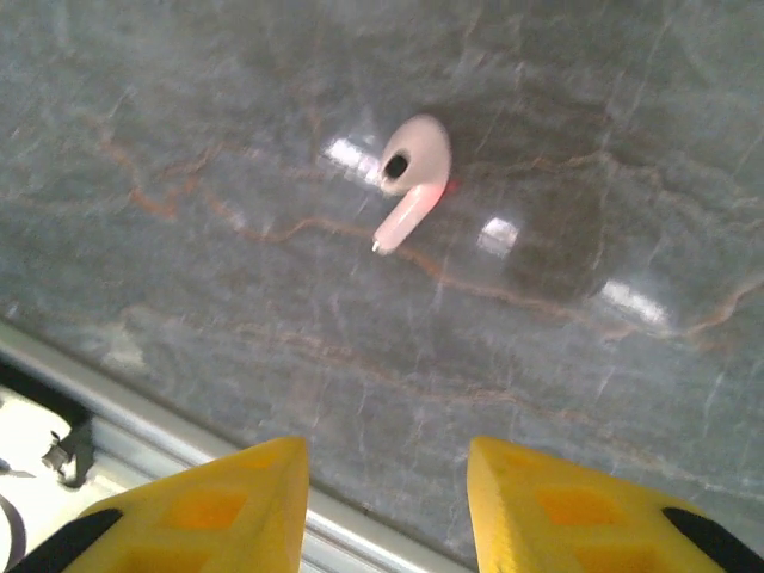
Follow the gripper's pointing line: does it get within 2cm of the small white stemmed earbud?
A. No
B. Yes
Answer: A. No
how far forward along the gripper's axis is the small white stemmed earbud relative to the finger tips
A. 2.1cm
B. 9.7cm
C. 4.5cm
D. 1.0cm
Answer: A. 2.1cm
